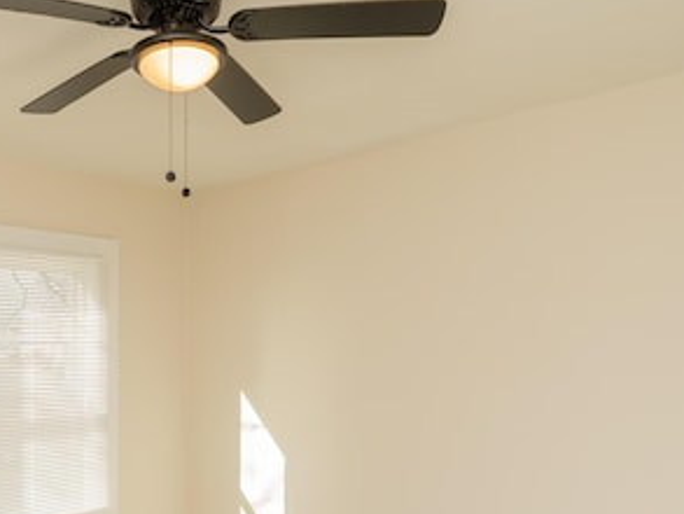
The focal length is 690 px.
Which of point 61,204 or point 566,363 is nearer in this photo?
point 566,363

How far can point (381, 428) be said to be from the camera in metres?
3.53

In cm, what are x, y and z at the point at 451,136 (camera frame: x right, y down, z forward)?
(47, -55, 350)

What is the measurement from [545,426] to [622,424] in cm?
29

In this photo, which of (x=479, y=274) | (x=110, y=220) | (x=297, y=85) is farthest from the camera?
(x=110, y=220)

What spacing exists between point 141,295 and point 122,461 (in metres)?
1.04

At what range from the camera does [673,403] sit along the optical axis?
286cm

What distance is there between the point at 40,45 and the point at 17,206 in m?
1.51

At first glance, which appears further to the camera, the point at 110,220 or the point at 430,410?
the point at 110,220

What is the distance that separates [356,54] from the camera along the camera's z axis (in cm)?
256

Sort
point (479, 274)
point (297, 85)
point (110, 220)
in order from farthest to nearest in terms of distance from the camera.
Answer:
point (110, 220) → point (479, 274) → point (297, 85)

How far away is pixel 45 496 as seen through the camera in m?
3.43

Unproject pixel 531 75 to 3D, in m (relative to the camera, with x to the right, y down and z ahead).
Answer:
(0.67, -0.66, 2.90)

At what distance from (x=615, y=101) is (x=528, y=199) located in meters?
0.48

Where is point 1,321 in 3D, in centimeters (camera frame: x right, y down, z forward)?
(-179, 33, 332)

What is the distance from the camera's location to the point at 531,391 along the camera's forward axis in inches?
124

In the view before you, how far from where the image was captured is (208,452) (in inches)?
166

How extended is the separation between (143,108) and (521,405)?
2.08 meters

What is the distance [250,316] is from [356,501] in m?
1.23

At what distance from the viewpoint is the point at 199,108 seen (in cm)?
296

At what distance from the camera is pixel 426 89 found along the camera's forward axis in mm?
2961

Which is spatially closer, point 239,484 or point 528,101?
point 528,101

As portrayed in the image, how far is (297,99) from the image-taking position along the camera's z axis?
294cm
